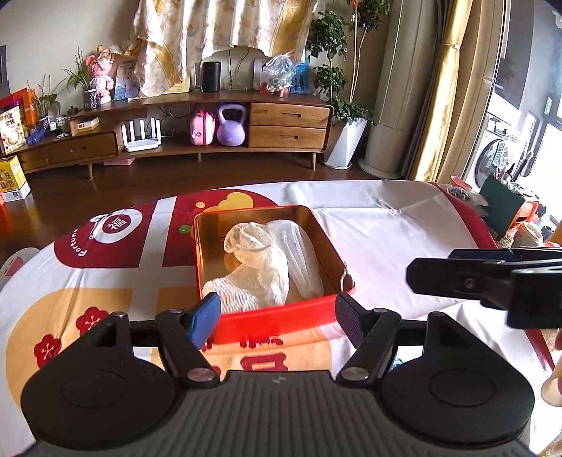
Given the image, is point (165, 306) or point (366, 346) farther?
point (165, 306)

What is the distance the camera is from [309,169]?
5.658 feet

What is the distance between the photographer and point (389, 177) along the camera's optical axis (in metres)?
1.725

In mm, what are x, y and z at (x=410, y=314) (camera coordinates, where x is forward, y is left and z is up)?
(334, -192, -116)

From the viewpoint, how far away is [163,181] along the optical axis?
144.6cm

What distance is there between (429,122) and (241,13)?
1.332 m

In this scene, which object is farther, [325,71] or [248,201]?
[325,71]

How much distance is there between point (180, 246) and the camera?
39.5cm

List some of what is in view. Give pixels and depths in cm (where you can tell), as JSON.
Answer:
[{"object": "red tin box", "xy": [281, 316], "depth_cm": 27.0}, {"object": "white mesh bag", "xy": [302, 246]}, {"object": "crumpled white mesh cloth", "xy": [253, 257]}, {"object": "long wooden TV cabinet", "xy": [211, 134], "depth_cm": 145.7}]

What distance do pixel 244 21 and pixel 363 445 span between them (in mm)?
1761

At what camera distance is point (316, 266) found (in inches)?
13.79

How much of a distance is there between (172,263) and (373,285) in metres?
0.302

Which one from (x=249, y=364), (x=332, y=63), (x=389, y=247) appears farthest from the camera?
(x=332, y=63)

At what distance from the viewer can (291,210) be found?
16.07 inches

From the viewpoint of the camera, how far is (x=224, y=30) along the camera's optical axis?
120.1cm

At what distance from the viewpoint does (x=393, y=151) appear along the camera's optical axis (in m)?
1.643

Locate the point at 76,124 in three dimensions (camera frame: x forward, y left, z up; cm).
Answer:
(114.8, 123.3, 67.2)

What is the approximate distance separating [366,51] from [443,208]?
1466 mm
